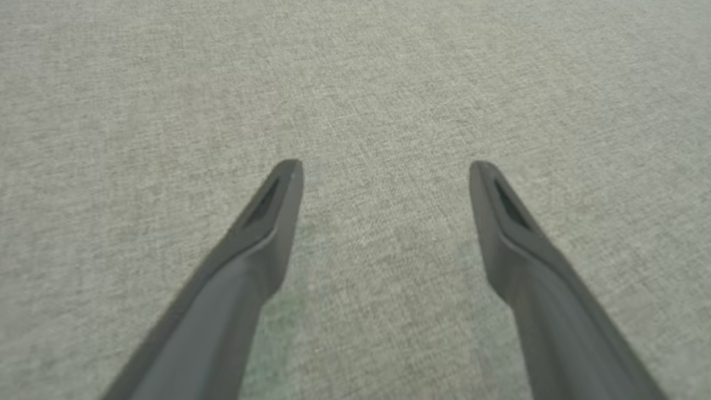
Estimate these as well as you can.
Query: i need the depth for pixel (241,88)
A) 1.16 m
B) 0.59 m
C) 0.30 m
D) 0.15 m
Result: D) 0.15 m
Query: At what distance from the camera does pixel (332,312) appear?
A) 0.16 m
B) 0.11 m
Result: B) 0.11 m
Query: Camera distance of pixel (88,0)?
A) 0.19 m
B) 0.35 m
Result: A) 0.19 m
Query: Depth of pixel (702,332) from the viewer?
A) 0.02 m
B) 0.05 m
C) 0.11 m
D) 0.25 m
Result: C) 0.11 m
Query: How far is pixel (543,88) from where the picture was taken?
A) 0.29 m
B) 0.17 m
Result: B) 0.17 m
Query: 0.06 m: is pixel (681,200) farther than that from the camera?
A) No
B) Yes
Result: B) Yes
